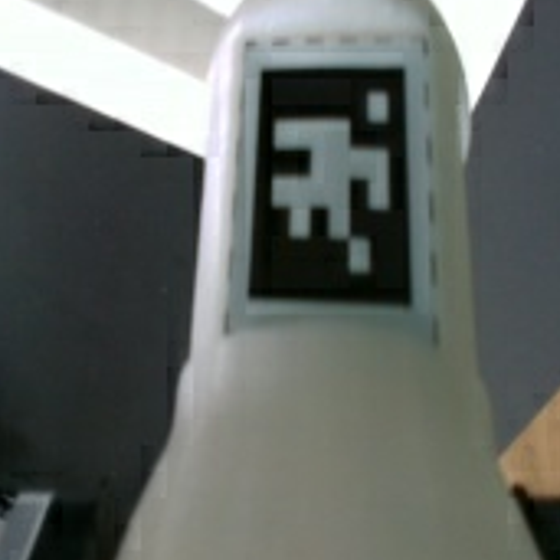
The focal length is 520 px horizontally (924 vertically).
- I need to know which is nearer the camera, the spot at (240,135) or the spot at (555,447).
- the spot at (240,135)
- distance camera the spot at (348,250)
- approximately 7.5 centimeters
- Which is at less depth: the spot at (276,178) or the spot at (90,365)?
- the spot at (276,178)
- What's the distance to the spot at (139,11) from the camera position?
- approximately 17.9 centimeters
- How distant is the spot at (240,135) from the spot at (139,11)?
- approximately 11.4 centimeters
